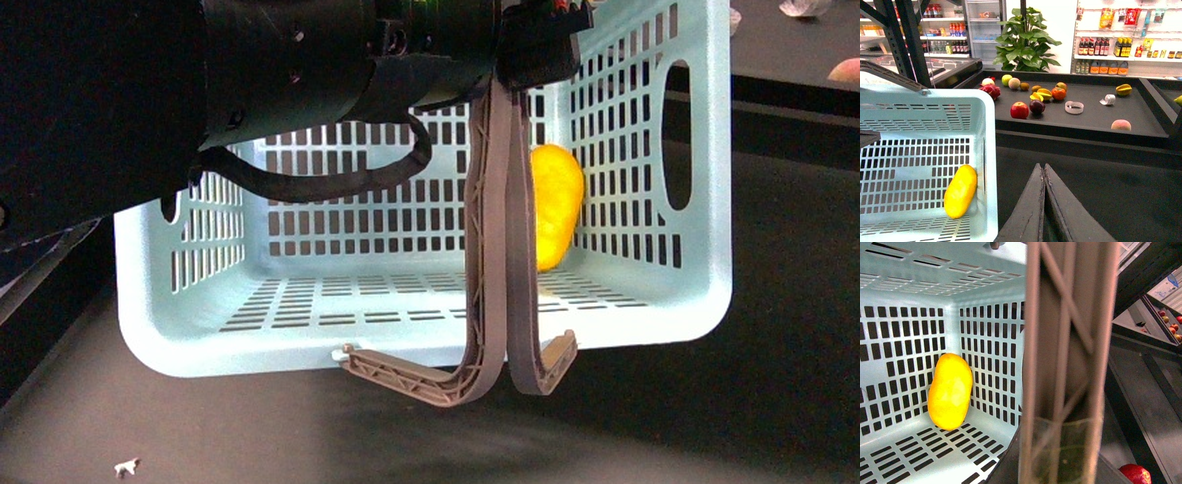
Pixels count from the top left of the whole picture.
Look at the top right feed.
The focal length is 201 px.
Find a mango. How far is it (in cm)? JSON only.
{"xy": [960, 192], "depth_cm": 45.3}
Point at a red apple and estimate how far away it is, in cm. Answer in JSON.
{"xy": [1019, 110], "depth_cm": 100.2}
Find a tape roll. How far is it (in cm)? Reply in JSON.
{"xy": [1074, 107], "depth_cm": 111.2}
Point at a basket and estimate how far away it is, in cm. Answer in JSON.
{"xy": [987, 151], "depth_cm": 35.8}
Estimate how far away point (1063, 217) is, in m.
0.07
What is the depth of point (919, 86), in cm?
33.3
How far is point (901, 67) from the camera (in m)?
0.79
